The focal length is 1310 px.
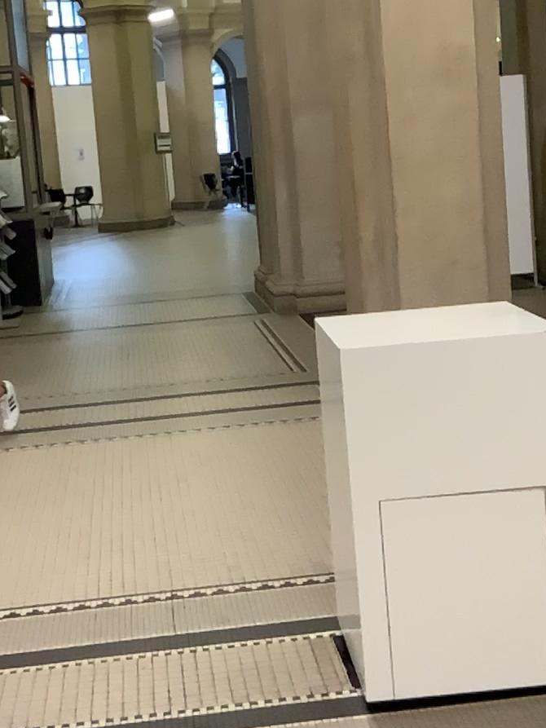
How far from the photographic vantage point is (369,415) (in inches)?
135

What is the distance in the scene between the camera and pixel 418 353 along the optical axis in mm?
3456

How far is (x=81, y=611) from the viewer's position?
4.47 metres

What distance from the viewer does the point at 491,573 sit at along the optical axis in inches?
140

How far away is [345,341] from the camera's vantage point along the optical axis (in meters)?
3.51

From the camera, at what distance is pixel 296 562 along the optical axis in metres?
4.82
